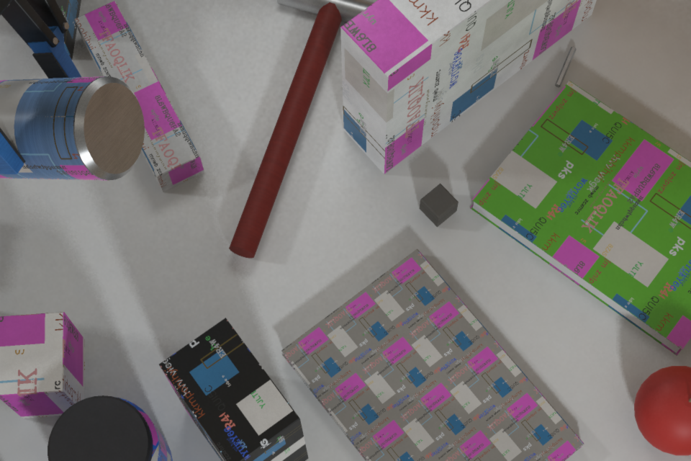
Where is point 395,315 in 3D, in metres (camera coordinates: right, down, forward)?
(0.045, 0.076, 1.117)

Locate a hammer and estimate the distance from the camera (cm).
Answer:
[291,117], 117.8 cm

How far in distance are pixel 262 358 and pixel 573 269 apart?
291 millimetres

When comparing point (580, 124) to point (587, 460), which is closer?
point (587, 460)

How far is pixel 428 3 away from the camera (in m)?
1.024

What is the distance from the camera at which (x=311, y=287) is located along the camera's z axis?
3.753ft

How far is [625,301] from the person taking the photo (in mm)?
1113

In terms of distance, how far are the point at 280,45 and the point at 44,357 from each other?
39.7 centimetres

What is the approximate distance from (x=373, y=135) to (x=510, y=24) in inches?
6.16

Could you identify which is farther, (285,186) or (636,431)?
(285,186)

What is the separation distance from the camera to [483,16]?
1040mm

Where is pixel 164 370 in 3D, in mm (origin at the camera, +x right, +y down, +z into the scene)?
(-138, 107, 951)

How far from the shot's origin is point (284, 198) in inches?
46.29

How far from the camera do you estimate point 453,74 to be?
43.34 inches

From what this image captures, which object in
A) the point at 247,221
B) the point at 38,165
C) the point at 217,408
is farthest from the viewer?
the point at 247,221

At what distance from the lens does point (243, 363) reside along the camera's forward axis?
95.3cm

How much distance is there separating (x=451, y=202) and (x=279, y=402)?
29.5 centimetres

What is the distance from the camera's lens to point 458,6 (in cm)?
102.3
